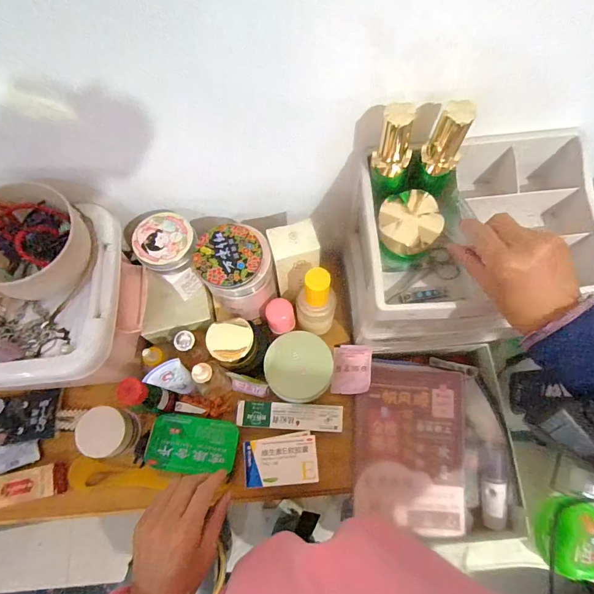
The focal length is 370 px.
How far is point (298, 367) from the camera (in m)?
0.457
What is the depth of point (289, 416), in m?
0.480
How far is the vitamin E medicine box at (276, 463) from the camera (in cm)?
45.3
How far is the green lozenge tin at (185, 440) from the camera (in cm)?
46.5
